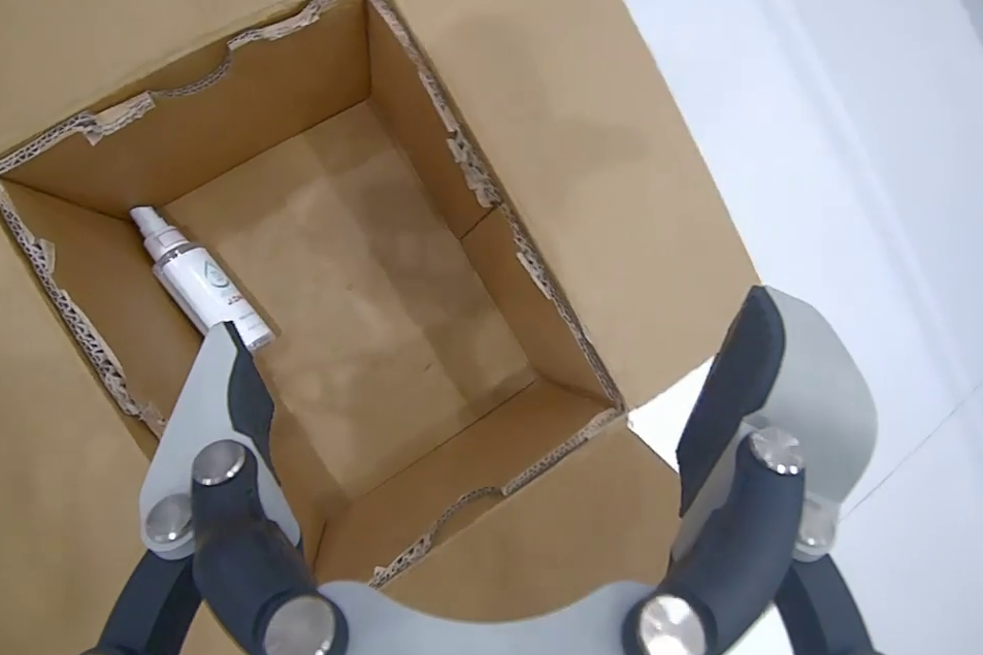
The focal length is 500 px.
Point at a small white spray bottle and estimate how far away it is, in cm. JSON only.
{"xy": [194, 280], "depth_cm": 35.0}
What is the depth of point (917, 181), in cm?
139.0
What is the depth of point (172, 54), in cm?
25.5
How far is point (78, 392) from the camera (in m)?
0.23
